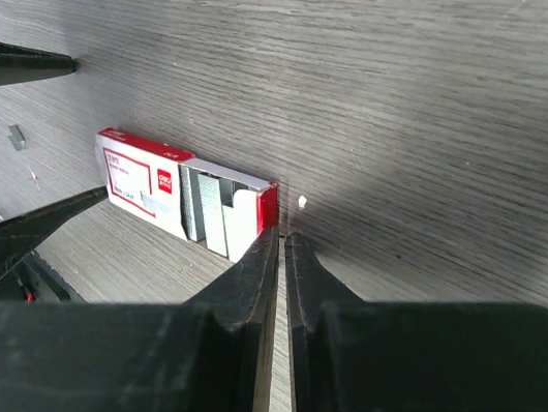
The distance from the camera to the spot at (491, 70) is nine centimetres.
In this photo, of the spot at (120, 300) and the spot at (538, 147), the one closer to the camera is the spot at (538, 147).
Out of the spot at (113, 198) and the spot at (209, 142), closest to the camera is the spot at (209, 142).
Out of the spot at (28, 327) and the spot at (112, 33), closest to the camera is the spot at (28, 327).
